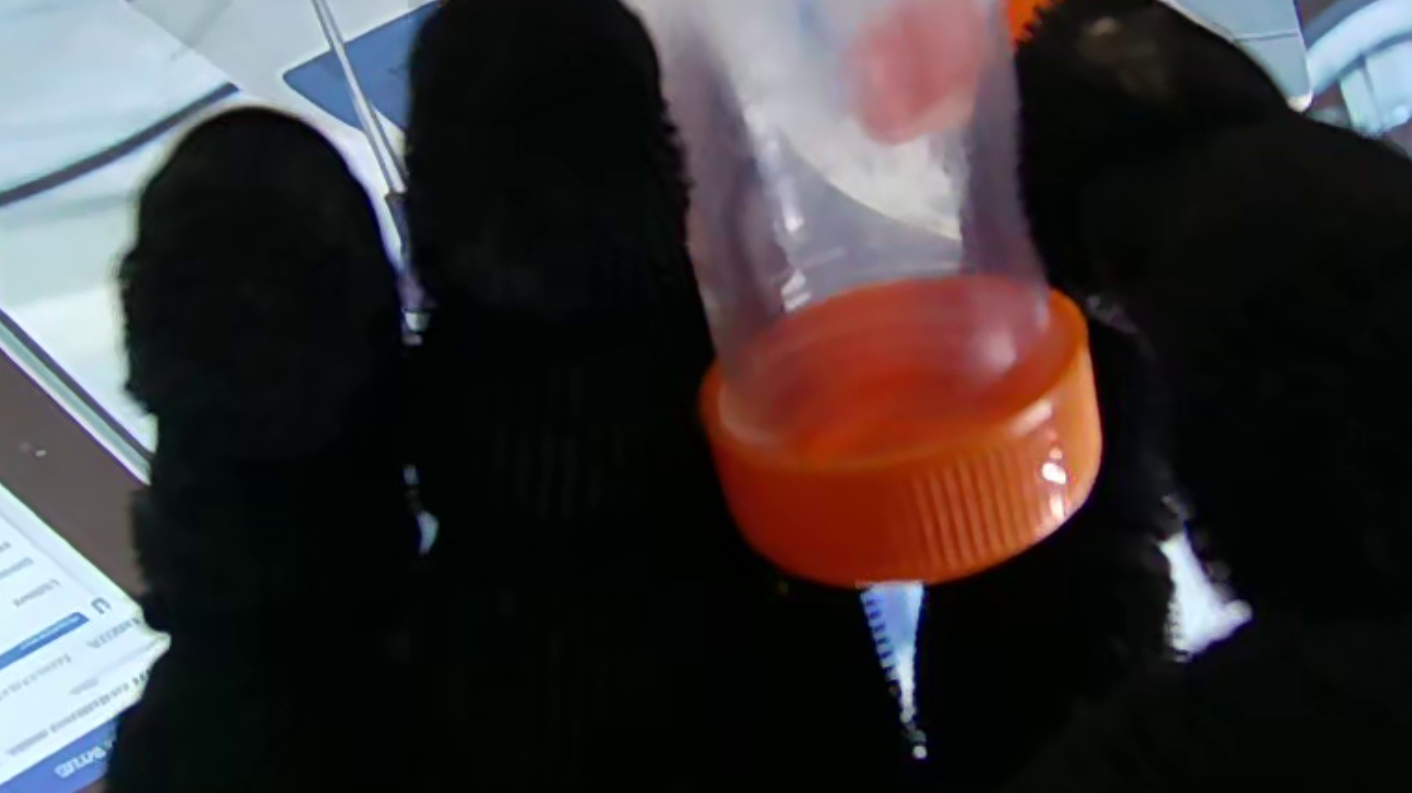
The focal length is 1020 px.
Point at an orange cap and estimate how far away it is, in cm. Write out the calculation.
Location: (902, 468)
Edges: (882, 285), (924, 580)
Apparent size = √((924 - 882)² + (580 - 285)²) = 298 px
Real size ≈ 2.7 cm
Distance = focal length × real size / apparent size = 1020 × 2.7 / 298 = 9.2 cm
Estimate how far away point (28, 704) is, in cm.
42.7
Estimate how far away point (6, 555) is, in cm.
42.4
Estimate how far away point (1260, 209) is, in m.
0.067
